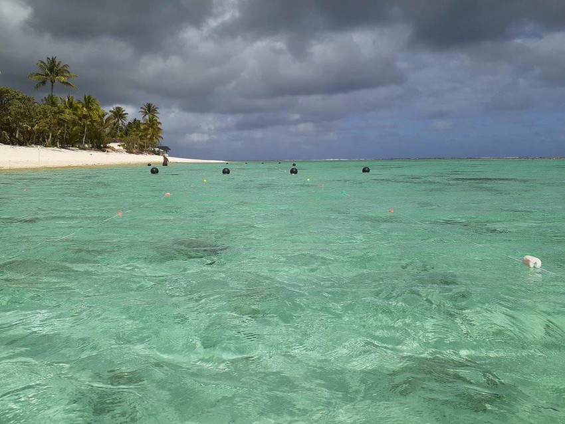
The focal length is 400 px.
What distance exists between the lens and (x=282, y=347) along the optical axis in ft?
13.1

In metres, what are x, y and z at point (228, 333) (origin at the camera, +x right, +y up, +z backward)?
(-0.58, -1.31, -4.29)

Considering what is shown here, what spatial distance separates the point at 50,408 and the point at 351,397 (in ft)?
7.51

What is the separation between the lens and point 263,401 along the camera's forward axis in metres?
3.08

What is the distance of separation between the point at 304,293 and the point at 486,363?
2.47m

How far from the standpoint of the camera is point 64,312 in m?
4.80

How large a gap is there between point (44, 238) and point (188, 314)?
6.10 meters

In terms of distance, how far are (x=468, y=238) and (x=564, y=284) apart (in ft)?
11.0

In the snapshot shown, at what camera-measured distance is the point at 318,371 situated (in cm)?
355

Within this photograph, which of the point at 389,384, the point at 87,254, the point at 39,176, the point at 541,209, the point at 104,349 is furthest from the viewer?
the point at 39,176

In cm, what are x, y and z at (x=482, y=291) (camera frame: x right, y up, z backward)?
(279, -111, -555)

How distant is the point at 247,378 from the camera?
11.3 ft

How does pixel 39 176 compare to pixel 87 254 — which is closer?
pixel 87 254

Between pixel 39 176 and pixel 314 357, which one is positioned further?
pixel 39 176

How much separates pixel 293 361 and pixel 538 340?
2.59 meters

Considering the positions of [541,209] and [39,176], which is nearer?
[541,209]

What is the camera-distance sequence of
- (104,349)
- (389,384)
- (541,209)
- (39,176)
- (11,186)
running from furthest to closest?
(39,176), (11,186), (541,209), (104,349), (389,384)

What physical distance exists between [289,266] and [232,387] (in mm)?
3726

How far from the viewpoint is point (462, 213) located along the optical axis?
13375 millimetres

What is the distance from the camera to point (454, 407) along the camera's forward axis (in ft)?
9.73

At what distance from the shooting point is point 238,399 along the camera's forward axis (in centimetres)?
311

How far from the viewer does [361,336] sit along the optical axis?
4.24 metres

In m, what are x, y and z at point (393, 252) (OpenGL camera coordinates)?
(2.19, -0.81, -7.87)
